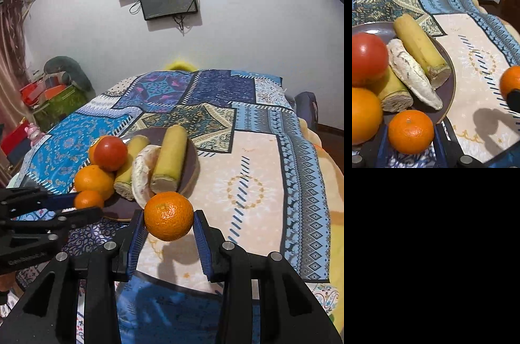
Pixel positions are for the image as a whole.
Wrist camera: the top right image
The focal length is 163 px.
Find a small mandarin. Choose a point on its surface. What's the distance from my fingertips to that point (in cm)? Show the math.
Where the fingertips would meet: at (411, 129), depth ≈ 13.1 cm
Small mandarin: at (410, 131), depth ≈ 10.3 cm
Forward = object depth - fingertip depth = 10.3 - 13.1 = -2.8 cm
Right of the fingertips ≈ 0.0 cm
Down from the fingertips ≈ -0.6 cm
Straight-line distance = sqrt(forward^2 + right^2 + down^2) = sqrt((-2.8)^2 + 0.0^2 + (-0.6)^2) = 2.9 cm
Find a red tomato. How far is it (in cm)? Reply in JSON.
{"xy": [363, 58], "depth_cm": 12.7}
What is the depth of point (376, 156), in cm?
8.1
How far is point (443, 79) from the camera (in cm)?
18.7
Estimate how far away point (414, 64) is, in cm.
16.0
